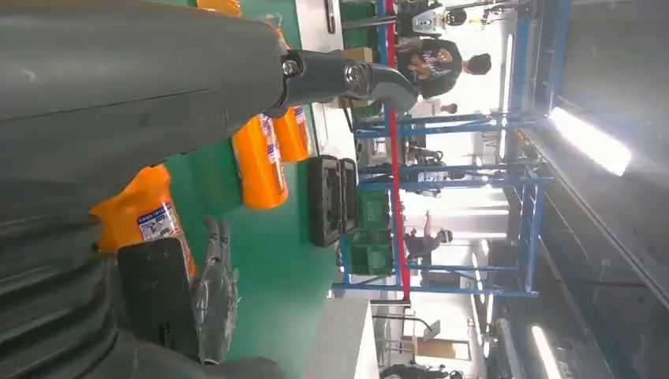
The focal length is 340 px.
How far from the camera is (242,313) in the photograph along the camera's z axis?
57.3 cm

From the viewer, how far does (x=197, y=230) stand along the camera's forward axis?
1.561 ft

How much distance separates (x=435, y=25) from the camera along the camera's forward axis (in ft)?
9.937
